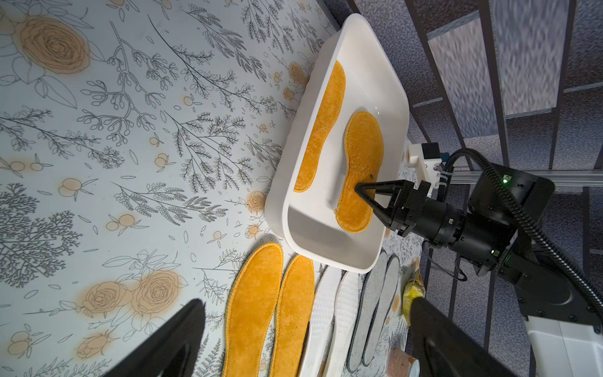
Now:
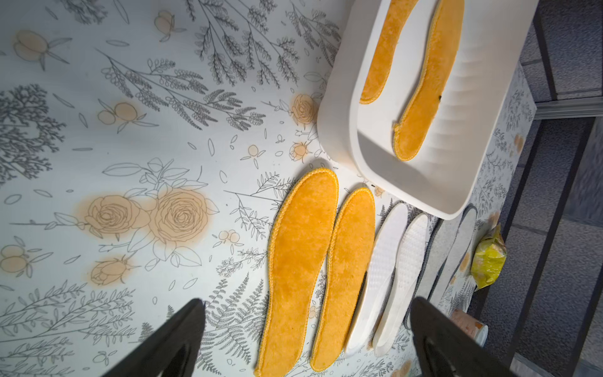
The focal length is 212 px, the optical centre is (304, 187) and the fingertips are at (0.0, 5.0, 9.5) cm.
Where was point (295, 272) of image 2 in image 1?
[247, 329]
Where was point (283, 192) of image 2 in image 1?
[239, 263]
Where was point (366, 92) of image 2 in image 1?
[300, 185]
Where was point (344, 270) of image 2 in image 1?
[289, 322]
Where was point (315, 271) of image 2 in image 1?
[265, 326]
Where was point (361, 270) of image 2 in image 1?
[304, 321]
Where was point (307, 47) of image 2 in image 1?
[259, 161]
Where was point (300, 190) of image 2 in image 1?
[252, 261]
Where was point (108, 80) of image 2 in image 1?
[118, 201]
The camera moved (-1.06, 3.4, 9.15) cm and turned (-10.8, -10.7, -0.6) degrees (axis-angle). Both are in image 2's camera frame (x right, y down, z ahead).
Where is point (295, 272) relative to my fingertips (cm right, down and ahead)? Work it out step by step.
Same point in image 1: (247, 329)
Lens distortion: small
With the camera's turn undone = (247, 329) rotated by (10.8, 10.7, 0.6) degrees = (290, 274)
Shift in x = 290 - 295 = -5 px, too small to triangulate
Estimated depth ≈ 23.3 cm
Right of the camera ≈ -1.0 cm
Down from the camera ≈ 8.8 cm
From the fingertips = (right, down, depth) - fingertips = (-1.0, 8.8, 23.3) - (0.0, 5.0, 9.5) = (-1.0, 3.8, 13.8) cm
Between the fingers? no
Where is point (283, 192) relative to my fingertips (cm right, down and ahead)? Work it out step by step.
Same point in image 1: (239, 263)
Lens distortion: small, but non-square pixels can throw off triangulation
Estimated depth ≈ 21.7 cm
Right of the camera = (x - centre x) * depth / focal length = (283 - 304) * 21.7 / 212 = -2.1 cm
Down from the camera = (y - centre y) * depth / focal length = (192 - 187) * 21.7 / 212 = 0.5 cm
From the fingertips = (right, down, depth) - fingertips = (-2.1, 0.5, 21.7) - (0.0, 5.0, 9.5) = (-2.1, -4.5, 12.2) cm
Between the fingers? no
